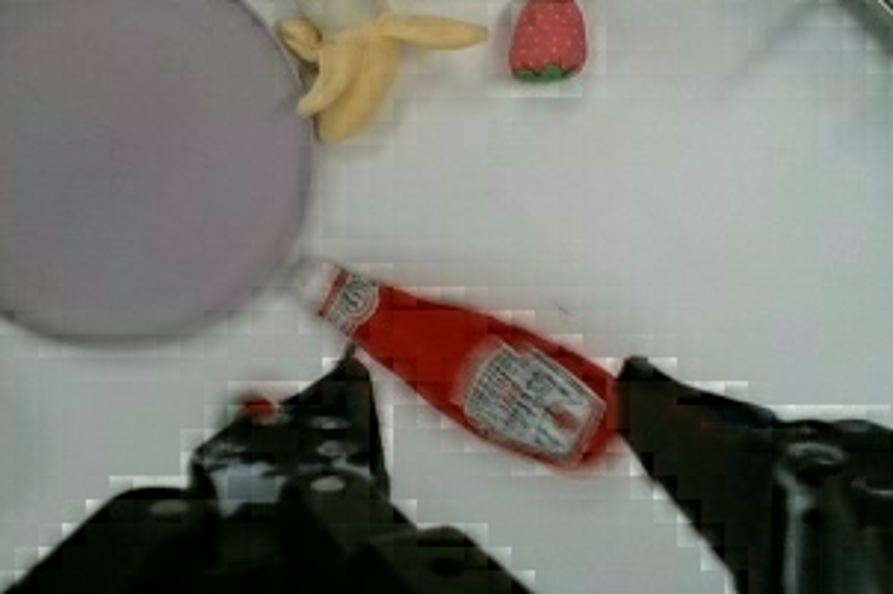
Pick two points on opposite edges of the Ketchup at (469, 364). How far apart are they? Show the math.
Real span ≈ 6.9 cm
Opposite edges: (446, 418), (491, 315)
Span in pixels = √((491 − 446)² + (418 − 315)²) = 112 px
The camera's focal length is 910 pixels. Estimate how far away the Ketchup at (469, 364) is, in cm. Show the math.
Depth = focal length × real span ÷ span in pixels = 910 × 6.9 ÷ 112 = 56.1 cm
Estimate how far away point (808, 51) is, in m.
0.61
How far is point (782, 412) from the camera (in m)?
0.60
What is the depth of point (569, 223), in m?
0.59
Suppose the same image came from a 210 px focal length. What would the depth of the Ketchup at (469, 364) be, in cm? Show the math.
Depth = focal length × real span ÷ span in pixels = 210 × 6.9 ÷ 112 = 12.9 cm
